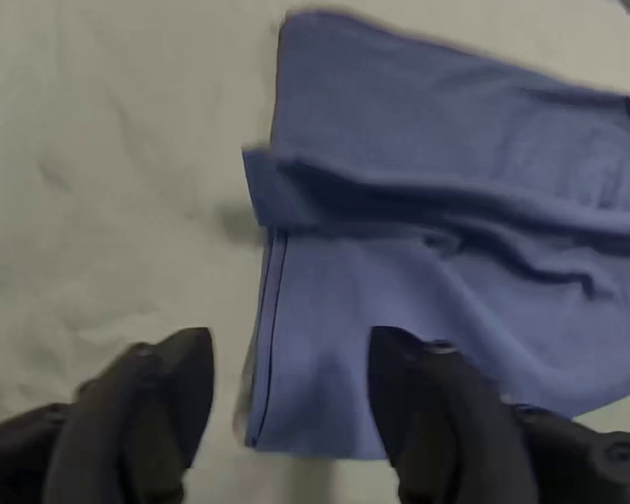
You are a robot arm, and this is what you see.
Give me the depth of point (221, 42).
1) 21.7 centimeters 2) 46.4 centimeters
1
What is the Euclidean distance between point (246, 16) and point (221, 42)?
1) 4.3 centimeters 2) 1.5 centimeters 3) 2.6 centimeters
1
Estimate how far from the lens point (158, 29) is.
1) 44.0 centimeters 2) 21.4 centimeters
2
Compute the depth of point (246, 16) in camera coordinates.
1) 41.2 centimeters 2) 23.2 centimeters
2
How far is point (435, 32) from where the picture was taken?
1) 25.8 centimeters 2) 14.6 centimeters
1
